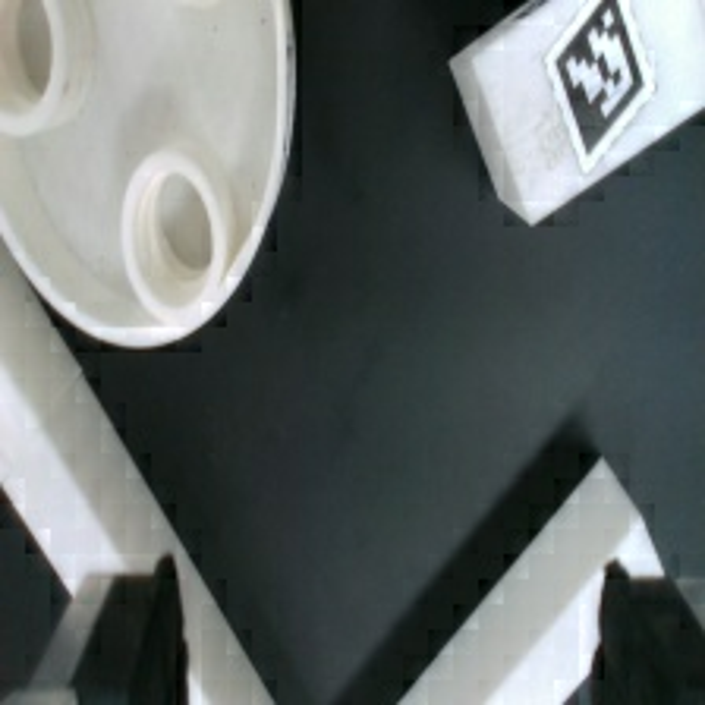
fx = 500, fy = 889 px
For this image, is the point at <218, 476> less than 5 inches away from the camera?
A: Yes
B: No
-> B
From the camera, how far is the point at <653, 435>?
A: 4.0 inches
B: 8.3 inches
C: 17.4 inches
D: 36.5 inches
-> B
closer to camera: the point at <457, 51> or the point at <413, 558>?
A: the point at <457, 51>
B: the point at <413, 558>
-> A
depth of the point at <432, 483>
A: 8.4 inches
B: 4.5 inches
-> A
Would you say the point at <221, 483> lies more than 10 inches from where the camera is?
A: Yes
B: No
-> B
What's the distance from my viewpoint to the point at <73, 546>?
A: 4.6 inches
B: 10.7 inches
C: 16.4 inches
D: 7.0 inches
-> D
